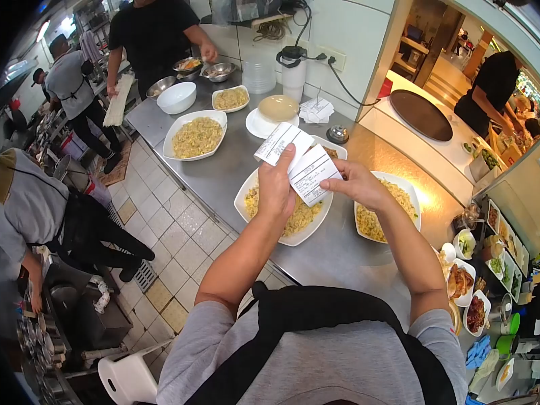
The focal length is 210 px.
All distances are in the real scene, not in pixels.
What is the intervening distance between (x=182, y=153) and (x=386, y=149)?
0.723m

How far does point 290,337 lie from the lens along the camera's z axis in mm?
194

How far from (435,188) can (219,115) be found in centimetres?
86.6

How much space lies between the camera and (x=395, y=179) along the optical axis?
0.562m

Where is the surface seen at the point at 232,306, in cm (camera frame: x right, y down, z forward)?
(-6.8, 17.9, 32.4)

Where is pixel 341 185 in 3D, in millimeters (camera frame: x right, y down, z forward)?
(112, -27, 314)

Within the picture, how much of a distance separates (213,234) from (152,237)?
548 mm

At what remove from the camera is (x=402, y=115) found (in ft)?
2.602

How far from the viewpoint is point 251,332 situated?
213 mm

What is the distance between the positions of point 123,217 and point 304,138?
193.8cm

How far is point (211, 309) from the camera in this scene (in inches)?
10.69

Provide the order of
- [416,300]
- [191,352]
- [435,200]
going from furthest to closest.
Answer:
1. [435,200]
2. [416,300]
3. [191,352]

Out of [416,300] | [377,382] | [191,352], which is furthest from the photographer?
[416,300]

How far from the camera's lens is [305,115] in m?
0.716

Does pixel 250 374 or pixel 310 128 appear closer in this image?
pixel 250 374

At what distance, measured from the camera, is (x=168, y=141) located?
0.658 meters

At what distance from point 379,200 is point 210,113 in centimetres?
67.6

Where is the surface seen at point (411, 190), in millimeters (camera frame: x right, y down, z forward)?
(439, -45, 538)

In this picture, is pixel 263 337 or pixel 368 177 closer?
pixel 263 337

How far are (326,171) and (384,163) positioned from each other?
1.470 ft

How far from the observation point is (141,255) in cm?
141.9

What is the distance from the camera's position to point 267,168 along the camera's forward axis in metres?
0.325

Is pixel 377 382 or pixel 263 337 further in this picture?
pixel 263 337
